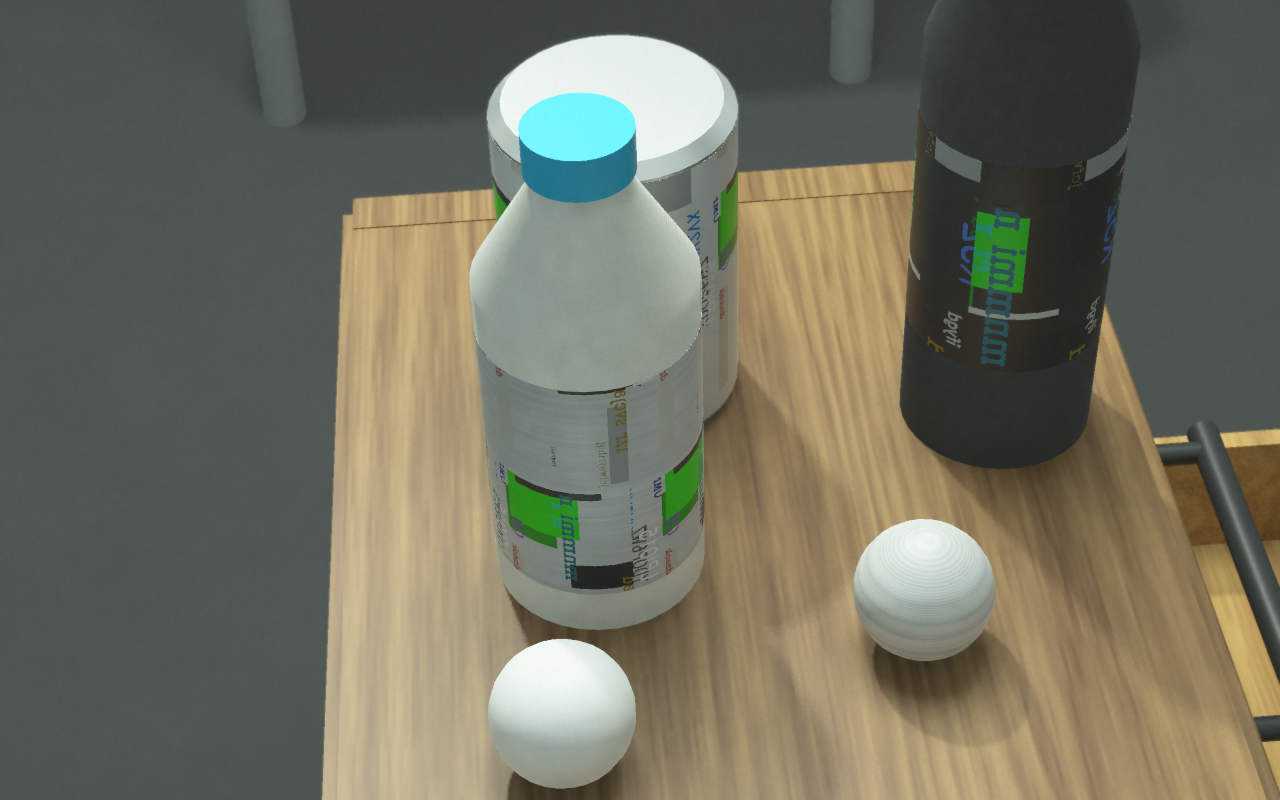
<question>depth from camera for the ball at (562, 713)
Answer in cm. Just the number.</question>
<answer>58.8</answer>
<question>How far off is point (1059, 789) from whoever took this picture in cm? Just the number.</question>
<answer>60.9</answer>
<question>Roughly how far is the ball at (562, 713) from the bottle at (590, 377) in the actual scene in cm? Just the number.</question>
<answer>8.8</answer>
